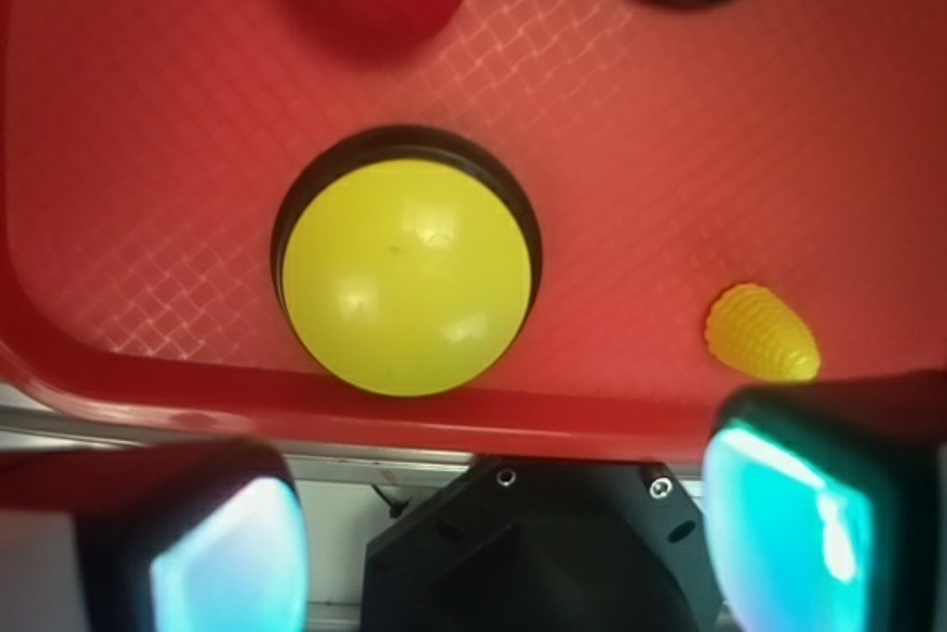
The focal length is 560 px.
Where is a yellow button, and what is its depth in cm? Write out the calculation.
Position in the image: (408, 267)
Edge pixels: (321, 191), (492, 362)
Span in pixels = √((492 - 321)² + (362 - 191)²) = 242 px
Actual span ≈ 6.8 cm
Depth = focal length × actual span / span in pixels = 560 × 6.8 / 242 = 15.7 cm
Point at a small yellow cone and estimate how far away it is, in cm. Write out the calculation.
Position in the image: (755, 332)
Edge pixels: (736, 368), (792, 312)
Span in pixels = √((792 - 736)² + (368 - 312)²) = 79 px
Actual span ≈ 2.6 cm
Depth = focal length × actual span / span in pixels = 560 × 2.6 / 79 = 18.4 cm
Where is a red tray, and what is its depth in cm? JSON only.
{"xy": [835, 136], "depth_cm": 19.4}
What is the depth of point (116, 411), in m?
0.167
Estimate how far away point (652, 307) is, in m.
0.200
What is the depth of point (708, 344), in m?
0.205
